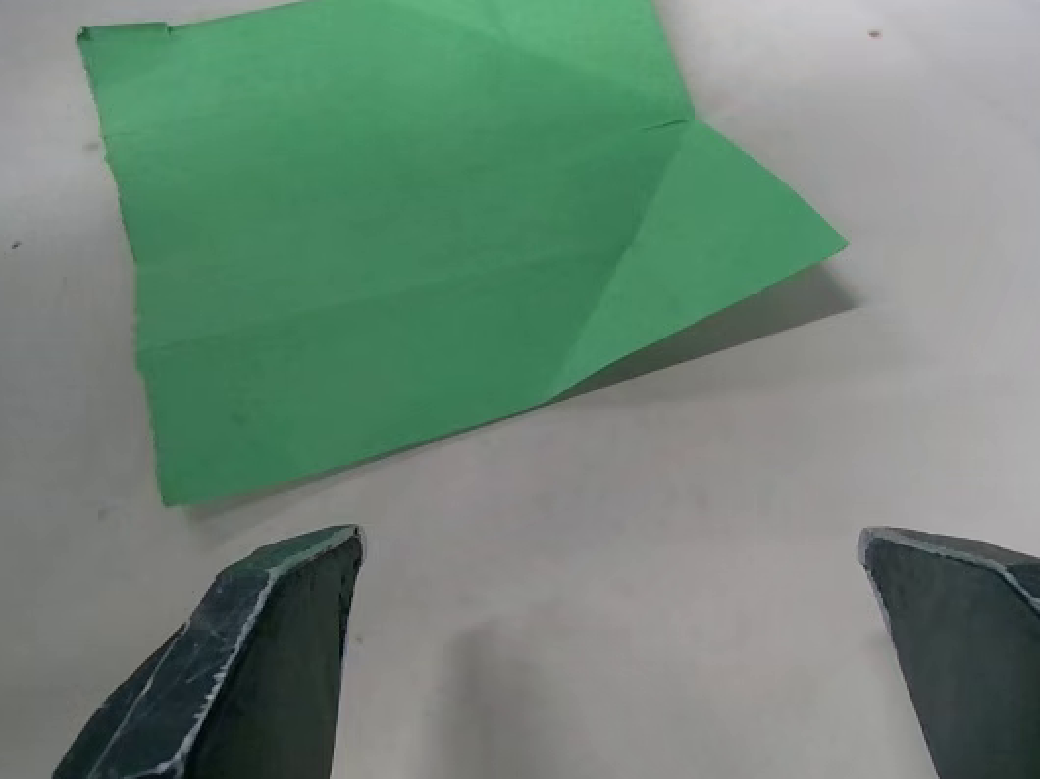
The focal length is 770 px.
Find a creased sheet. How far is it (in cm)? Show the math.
Position in the image: (413, 210)
Opposite edges: (136, 270), (750, 157)
Size in pixels = √((750 - 136)² + (270 - 157)²) = 624 px
True size ≈ 15.1 cm
Distance from the camera = focal length · true size / size in pixels = 770 · 15.1 / 624 = 18.6 cm
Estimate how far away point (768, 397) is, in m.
0.156
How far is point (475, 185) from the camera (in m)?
0.189
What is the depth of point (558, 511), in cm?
14.4
